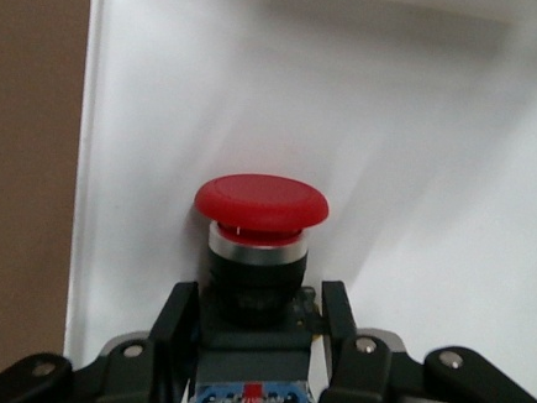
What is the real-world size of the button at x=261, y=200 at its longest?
3.8cm or so.
